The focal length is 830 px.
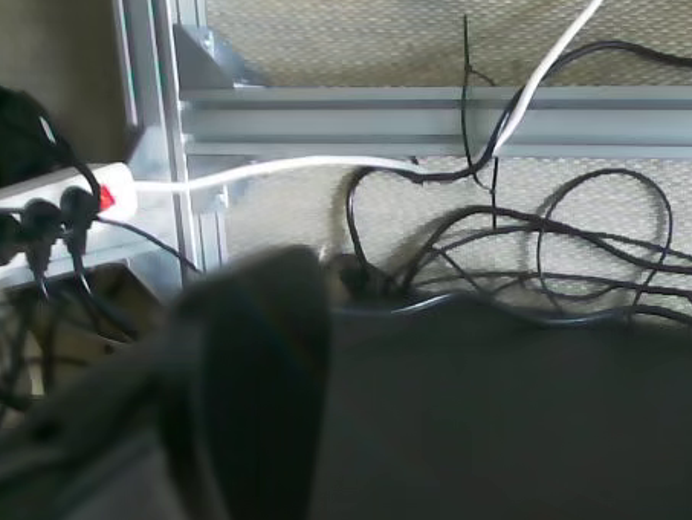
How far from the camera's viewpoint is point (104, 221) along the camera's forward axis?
807 mm

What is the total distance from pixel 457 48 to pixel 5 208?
41.3 cm

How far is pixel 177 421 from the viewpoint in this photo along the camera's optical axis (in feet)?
0.293

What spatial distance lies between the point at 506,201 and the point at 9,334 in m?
0.446

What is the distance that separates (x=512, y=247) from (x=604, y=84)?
7.06 inches

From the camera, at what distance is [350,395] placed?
1.915 ft

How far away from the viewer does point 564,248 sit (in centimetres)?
80.4

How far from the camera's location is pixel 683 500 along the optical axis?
397 mm

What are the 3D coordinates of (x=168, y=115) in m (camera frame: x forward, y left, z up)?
(0.898, 0.162, 0.137)

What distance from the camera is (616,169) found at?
0.769 metres

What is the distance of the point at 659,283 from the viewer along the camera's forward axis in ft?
2.501

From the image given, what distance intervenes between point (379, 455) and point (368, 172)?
1.477 feet

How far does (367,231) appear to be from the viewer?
2.959 feet

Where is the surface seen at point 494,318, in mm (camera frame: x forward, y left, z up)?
(768, -139, -54)

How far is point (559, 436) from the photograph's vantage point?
0.493m

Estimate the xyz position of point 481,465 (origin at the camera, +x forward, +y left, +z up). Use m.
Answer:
(0.457, -0.076, -0.116)
